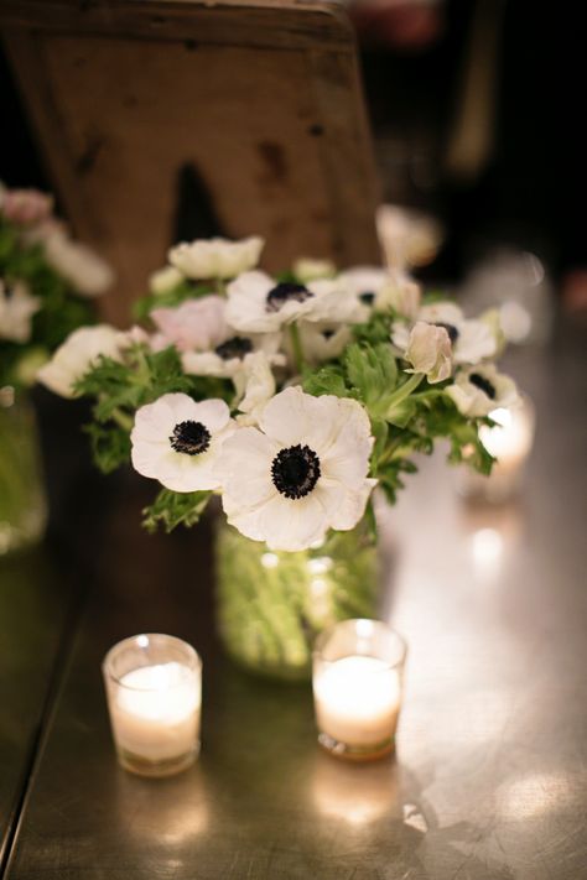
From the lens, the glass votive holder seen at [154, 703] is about 73.2 centimeters away.
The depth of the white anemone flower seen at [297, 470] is 64.6 centimeters.
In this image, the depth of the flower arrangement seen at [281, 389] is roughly 73.9 centimeters.
